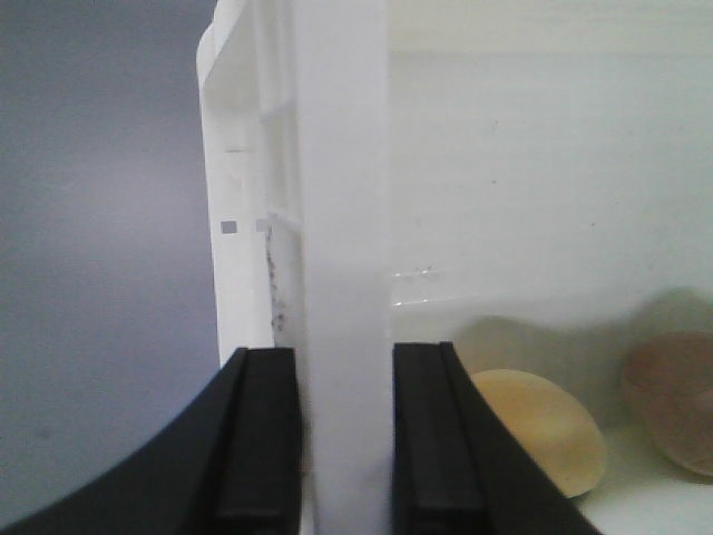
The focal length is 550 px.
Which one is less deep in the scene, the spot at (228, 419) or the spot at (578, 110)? The spot at (228, 419).
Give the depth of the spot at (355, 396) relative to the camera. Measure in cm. 8.4 cm.
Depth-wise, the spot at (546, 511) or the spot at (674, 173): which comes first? The spot at (546, 511).
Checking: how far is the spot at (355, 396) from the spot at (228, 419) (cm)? 2.0 cm.
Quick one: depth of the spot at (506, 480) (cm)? 6.9 cm.
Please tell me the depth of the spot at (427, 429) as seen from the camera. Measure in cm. 7.9 cm.
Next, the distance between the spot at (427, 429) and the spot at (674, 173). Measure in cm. 38.5 cm.
